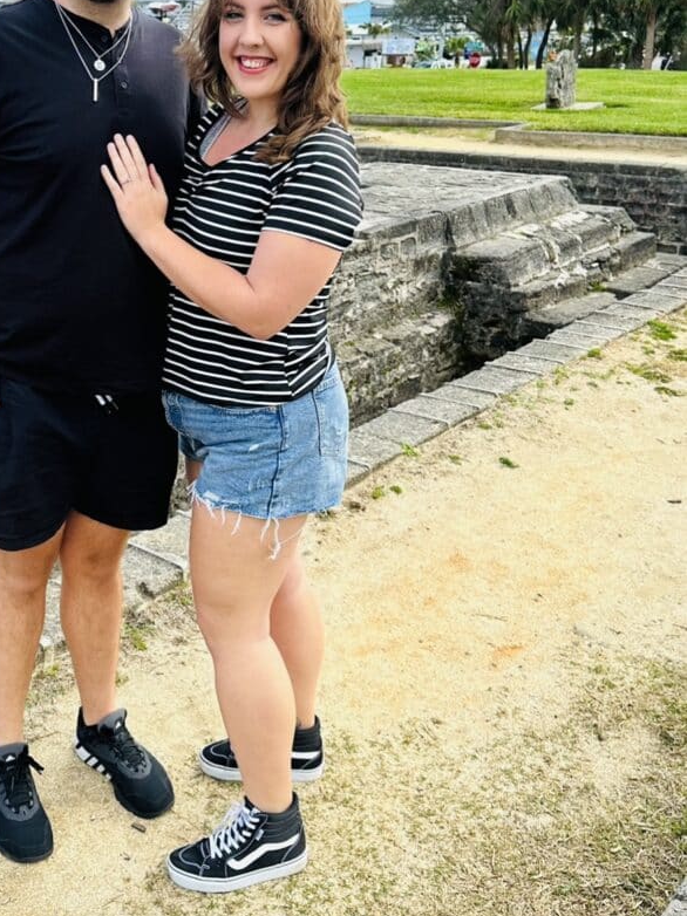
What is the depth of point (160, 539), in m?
3.428
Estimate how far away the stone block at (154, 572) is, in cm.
320.9
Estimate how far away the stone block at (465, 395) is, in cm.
510.9
